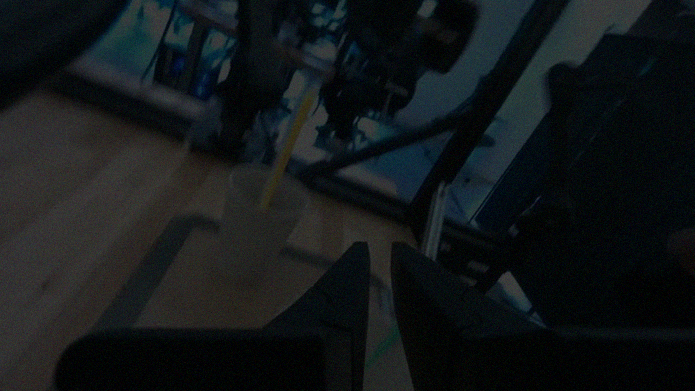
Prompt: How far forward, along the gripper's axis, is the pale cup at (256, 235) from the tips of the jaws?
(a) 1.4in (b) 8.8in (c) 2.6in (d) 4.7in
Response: (b)

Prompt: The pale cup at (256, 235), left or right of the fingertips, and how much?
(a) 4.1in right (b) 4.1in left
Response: (b)

